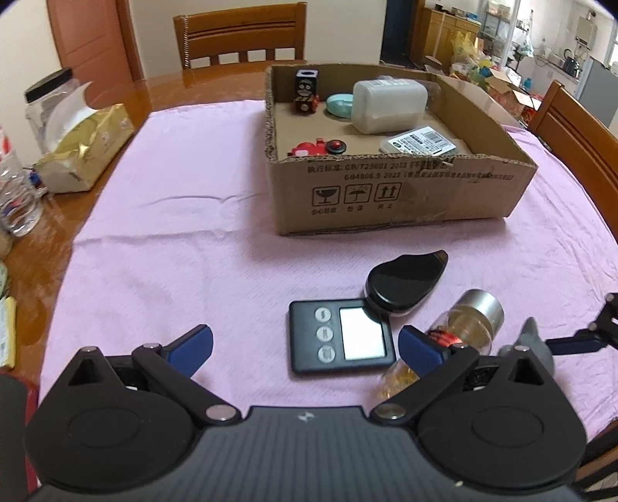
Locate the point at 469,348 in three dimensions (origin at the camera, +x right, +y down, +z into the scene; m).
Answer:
(0.061, 0.033, 0.092)

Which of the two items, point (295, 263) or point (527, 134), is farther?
point (527, 134)

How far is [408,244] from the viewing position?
0.23m

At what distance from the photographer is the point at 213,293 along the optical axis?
205mm

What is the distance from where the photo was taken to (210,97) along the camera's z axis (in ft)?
1.33

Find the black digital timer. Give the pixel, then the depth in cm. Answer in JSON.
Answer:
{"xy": [342, 336], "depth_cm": 18.2}

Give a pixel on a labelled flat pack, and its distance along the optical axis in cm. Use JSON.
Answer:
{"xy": [421, 143], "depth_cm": 28.0}

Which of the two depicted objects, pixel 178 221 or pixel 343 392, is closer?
pixel 343 392

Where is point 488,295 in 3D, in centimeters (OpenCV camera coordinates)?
(12.2, 2.4, 16.4)

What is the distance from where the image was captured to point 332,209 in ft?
0.71

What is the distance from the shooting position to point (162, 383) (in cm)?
7.1

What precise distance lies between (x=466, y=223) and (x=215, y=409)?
274 millimetres

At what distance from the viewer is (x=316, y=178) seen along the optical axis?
0.620 feet

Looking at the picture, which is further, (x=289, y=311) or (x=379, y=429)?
(x=289, y=311)

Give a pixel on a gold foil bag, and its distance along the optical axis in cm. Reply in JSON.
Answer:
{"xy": [85, 151], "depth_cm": 25.3}

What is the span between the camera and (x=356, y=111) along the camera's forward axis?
0.30 m

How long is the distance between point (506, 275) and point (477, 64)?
3.72 metres

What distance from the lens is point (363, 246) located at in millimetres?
232

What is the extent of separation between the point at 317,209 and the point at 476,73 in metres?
3.61

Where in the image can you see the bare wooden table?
(46,247)

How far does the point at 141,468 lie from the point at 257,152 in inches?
12.26

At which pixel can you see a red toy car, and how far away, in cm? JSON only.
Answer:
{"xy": [315, 148], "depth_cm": 24.1}

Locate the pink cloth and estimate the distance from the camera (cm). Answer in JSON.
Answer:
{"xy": [174, 216], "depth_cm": 24.8}
